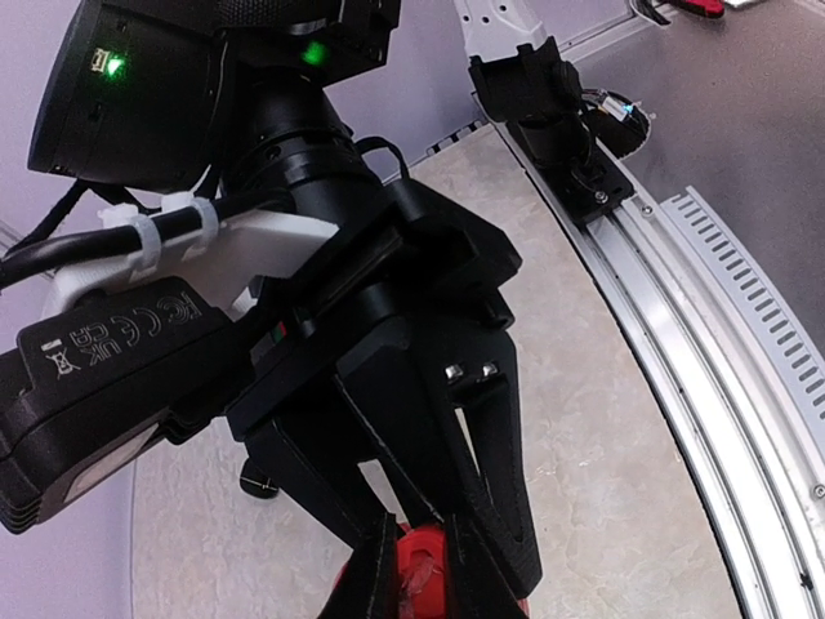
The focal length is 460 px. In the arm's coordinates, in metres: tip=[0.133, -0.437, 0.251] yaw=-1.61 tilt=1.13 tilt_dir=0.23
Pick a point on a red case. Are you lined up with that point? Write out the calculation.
Red case: at (427, 568)
Going straight down, the gripper lands at: (428, 536)
Offset right in the image ≈ 0.000 m
Offset up in the image ≈ -0.007 m
Image right, in the arm's axes = (cos(yaw), sin(yaw)) = (cos(-1.61), sin(-1.61)) = (-0.039, -0.999)
Image up, in the arm's axes = (-sin(yaw), cos(yaw)) = (0.999, -0.039)
Move = offset right * image right + offset up * image up = 0.000 * (-0.039, -0.999) + (-0.007) * (0.999, -0.039) = (-0.007, 0.000) m
New position = tip + move = (0.133, -0.437) + (-0.007, 0.000) = (0.126, -0.437) m
Distance to move = sqrt((-0.007)^2 + 0.000^2) = 0.007 m
Lined up (within 0.02 m)? 0.007 < 0.02, so yes
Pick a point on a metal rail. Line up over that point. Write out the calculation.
Metal rail: at (696, 323)
Going straight down, the gripper lands at: (428, 536)
Offset right in the image ≈ 0.111 m
Offset up in the image ≈ 0.150 m
Image right, in the arm's axes = (cos(yaw), sin(yaw)) = (cos(-1.61), sin(-1.61)) = (-0.039, -0.999)
Image up, in the arm's axes = (-sin(yaw), cos(yaw)) = (0.999, -0.039)
Move = offset right * image right + offset up * image up = 0.111 * (-0.039, -0.999) + 0.150 * (0.999, -0.039) = (0.146, -0.117) m
New position = tip + move = (0.133, -0.437) + (0.146, -0.117) = (0.279, -0.554) m
Distance to move = sqrt(0.146^2 + (-0.117)^2) = 0.187 m
Lined up before the move (within 0.02 m)? 0.187 >= 0.02, so no
